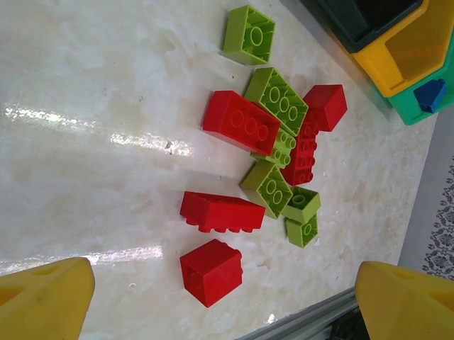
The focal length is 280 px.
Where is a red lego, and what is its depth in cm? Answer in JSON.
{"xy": [211, 270], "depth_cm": 20.9}
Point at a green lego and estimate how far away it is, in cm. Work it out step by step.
Location: (250, 33)
Edge pixels: (226, 31), (273, 39)
Span in pixels = √((273 − 226)² + (39 − 31)²) = 48 px
Physical span ≈ 3.6 cm
Depth = focal length × physical span / span in pixels = 280 × 3.6 / 48 = 21.0 cm
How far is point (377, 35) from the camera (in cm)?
27.1
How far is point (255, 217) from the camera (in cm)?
23.0
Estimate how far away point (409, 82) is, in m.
0.350
